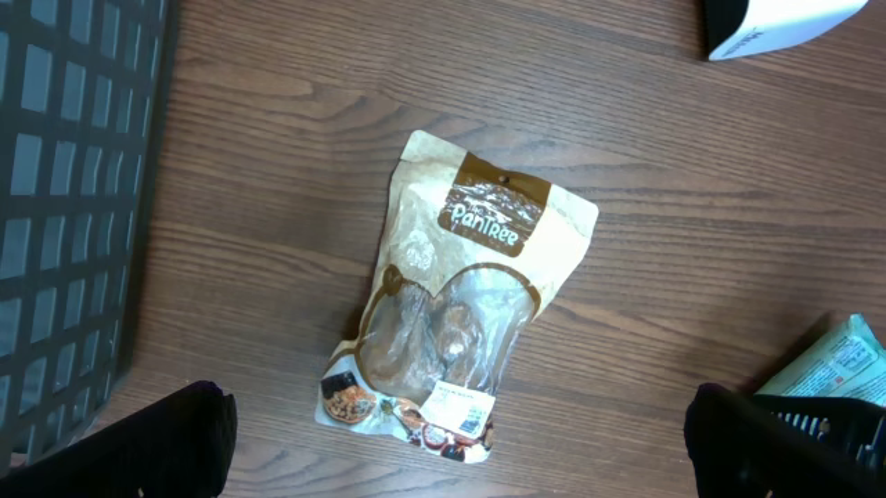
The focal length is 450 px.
Query: If a loop walks image rows from top to bottom, which of the white label @ (457,408) or the brown snack pouch @ (487,228) does it hit last?
Result: the white label
Query: In top-left-origin pixel coordinates, is the y of the white label @ (457,408) minus the y of the brown snack pouch @ (487,228) positive or negative?
Result: positive
